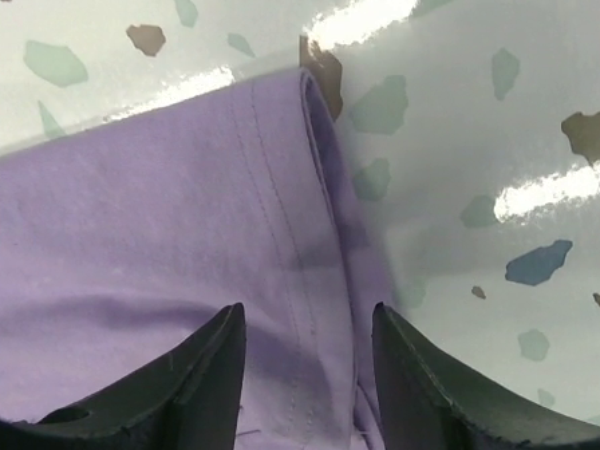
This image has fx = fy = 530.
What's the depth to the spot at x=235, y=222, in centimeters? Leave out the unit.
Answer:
16.2
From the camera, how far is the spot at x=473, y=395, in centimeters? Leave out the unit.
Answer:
8.2
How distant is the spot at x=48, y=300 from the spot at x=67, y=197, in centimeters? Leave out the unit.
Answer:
4.4
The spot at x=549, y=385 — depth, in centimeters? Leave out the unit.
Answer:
16.4
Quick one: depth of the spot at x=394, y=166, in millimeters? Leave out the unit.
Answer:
148
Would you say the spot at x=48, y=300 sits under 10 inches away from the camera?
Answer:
Yep
